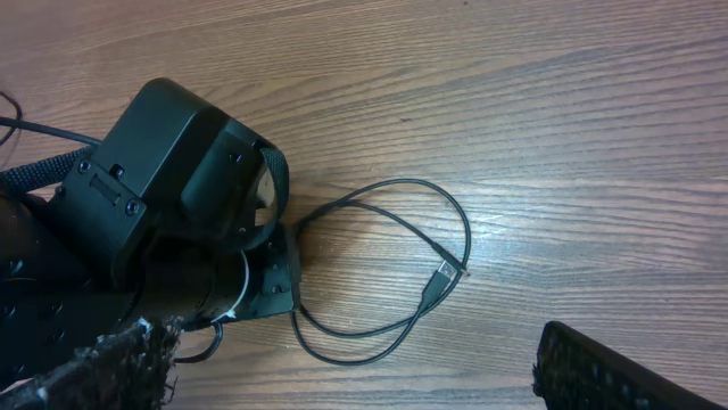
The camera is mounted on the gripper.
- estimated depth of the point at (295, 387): 34.7 centimetres.
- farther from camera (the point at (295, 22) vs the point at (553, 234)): The point at (295, 22).
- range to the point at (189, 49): 46.4 centimetres.
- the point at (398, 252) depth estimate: 34.2 centimetres.
